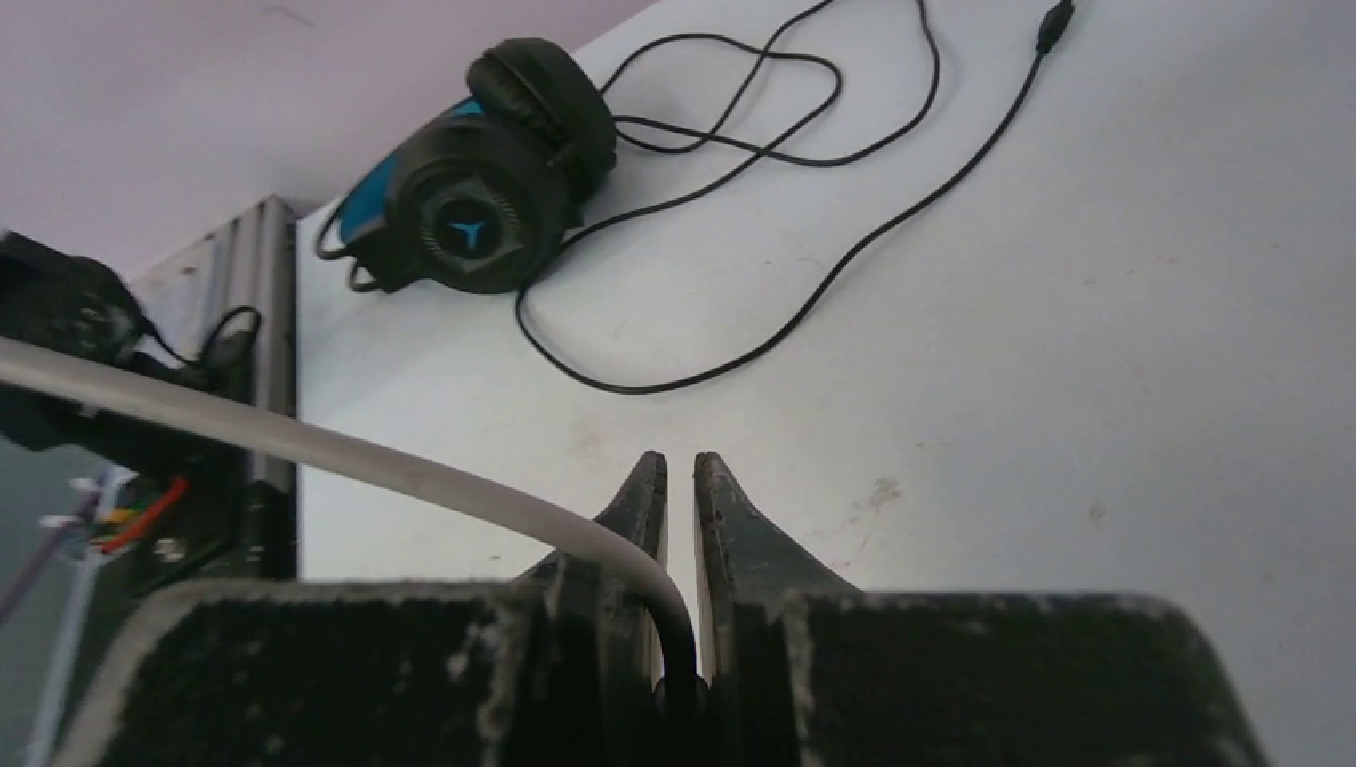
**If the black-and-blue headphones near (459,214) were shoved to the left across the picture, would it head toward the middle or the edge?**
The edge.

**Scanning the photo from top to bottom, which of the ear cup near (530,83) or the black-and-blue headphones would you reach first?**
The ear cup.

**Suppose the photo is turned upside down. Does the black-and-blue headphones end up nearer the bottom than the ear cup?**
No.

